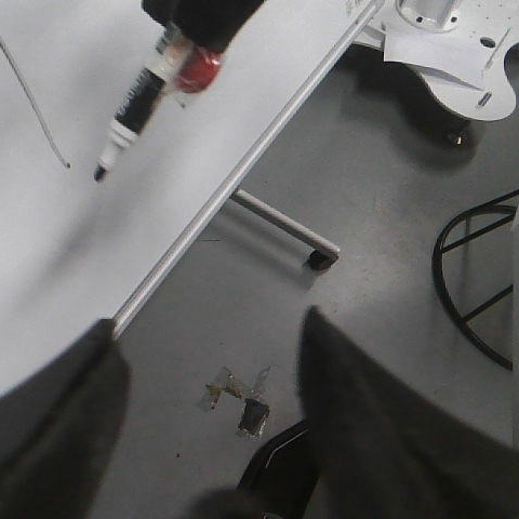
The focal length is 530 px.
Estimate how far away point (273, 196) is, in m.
1.386
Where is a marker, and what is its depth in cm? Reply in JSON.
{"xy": [172, 49], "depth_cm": 24.7}
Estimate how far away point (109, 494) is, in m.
0.971
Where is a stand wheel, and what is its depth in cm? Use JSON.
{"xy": [319, 262], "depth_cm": 127.6}
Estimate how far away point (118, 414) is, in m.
0.114
